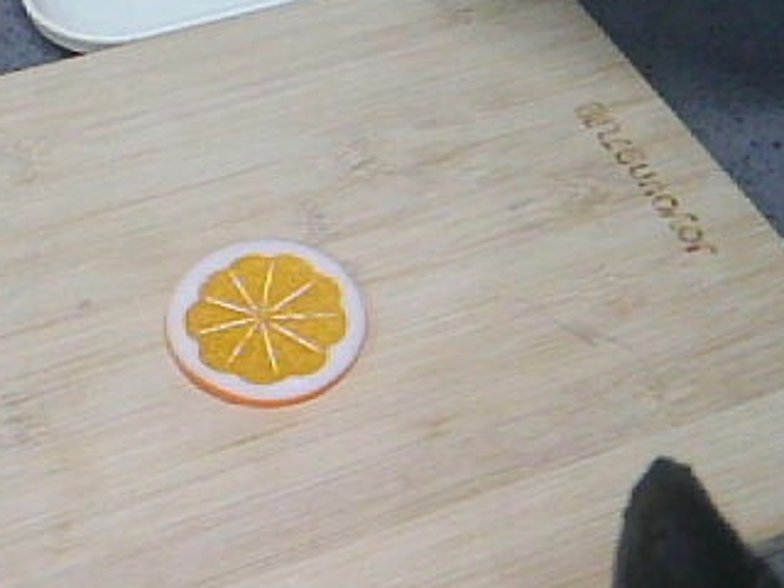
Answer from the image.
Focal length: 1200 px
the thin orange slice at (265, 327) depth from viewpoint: 34 cm.
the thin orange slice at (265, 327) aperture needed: 6 cm.
